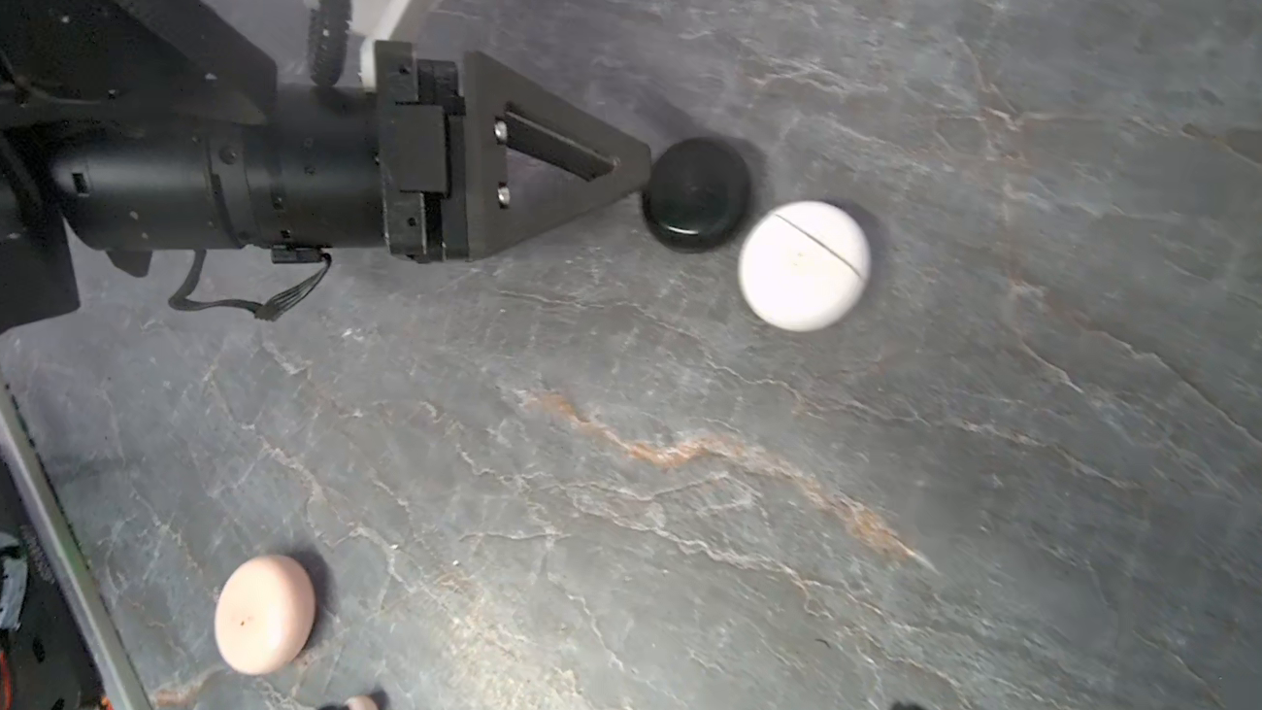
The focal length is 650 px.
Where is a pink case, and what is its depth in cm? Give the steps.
Pixel: (266, 614)
Edge pixels: (215, 614), (319, 614)
Size in pixels = 319 − 215 = 104 px
Actual size ≈ 4.8 cm
Depth = focal length × actual size / size in pixels = 650 × 4.8 / 104 = 30.0 cm
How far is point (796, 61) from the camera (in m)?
0.300
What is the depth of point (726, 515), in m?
0.260
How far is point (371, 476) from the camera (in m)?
0.320
